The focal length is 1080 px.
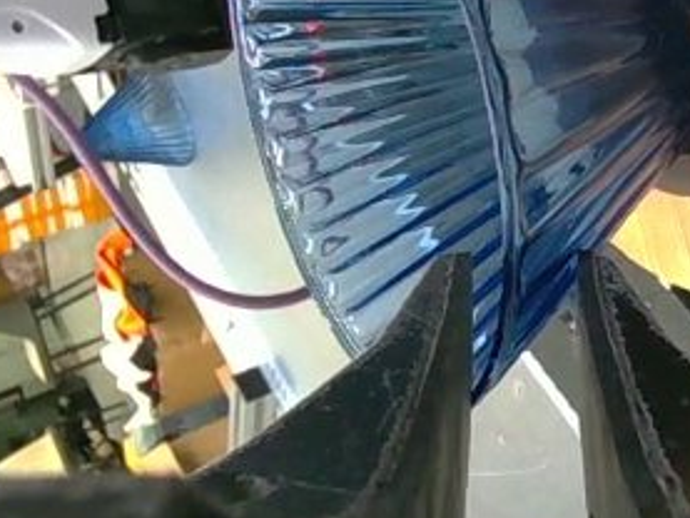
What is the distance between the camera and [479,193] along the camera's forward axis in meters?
0.182

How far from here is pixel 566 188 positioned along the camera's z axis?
138mm

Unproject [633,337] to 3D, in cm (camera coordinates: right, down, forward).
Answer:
(2.9, 0.8, 10.8)

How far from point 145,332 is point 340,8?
301.4 centimetres

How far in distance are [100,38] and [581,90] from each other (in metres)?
0.406

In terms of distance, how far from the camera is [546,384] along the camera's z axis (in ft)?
1.767

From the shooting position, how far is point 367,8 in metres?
0.183

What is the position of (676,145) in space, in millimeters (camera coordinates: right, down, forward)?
(54, -18, 169)

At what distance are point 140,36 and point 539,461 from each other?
296 millimetres

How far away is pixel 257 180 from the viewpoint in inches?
32.91

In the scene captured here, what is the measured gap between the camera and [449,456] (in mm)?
83

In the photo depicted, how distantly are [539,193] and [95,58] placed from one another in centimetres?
42.1

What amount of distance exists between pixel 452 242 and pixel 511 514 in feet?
1.553

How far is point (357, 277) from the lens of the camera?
19.0 centimetres

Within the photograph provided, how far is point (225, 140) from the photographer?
0.871 m

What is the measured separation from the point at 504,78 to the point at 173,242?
39.46 inches

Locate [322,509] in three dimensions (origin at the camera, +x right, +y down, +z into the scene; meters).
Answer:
(-0.001, 0.016, 0.072)

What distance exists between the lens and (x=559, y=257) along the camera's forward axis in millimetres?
140
